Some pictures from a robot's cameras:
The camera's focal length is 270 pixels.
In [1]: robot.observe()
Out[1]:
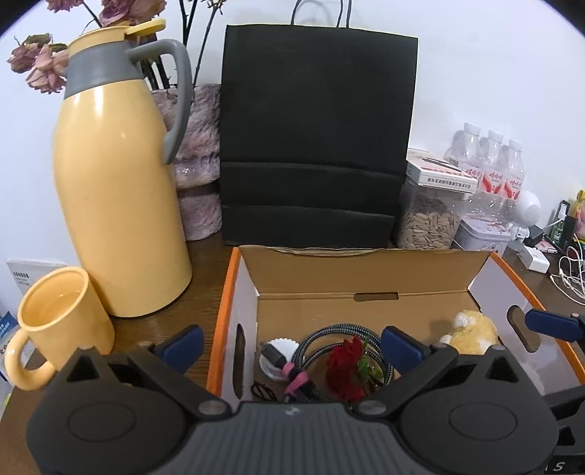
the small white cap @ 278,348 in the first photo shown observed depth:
232 mm
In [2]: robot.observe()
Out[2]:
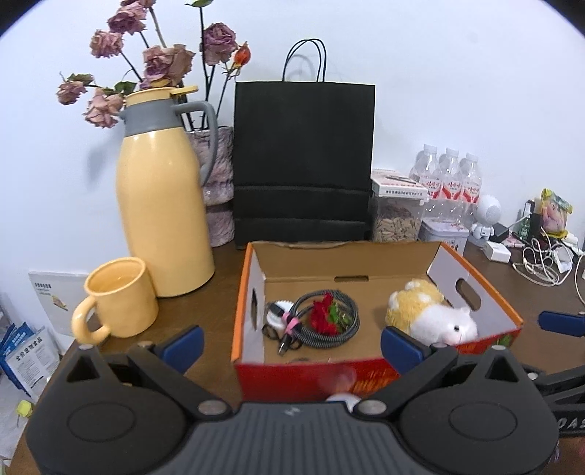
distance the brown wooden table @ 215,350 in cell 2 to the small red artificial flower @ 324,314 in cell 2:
138 mm
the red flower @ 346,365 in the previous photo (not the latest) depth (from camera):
190 mm
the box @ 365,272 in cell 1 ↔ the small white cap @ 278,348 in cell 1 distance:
133 mm
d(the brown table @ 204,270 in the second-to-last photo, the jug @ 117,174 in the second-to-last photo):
184 mm
